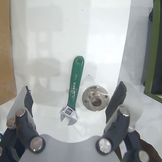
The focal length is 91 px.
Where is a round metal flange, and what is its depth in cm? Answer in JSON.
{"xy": [95, 100], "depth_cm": 17.5}
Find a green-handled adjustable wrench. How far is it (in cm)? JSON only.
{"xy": [76, 78], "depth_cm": 18.0}
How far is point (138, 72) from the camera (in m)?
0.723
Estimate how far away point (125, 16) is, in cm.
15.1
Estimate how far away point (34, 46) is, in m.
0.187
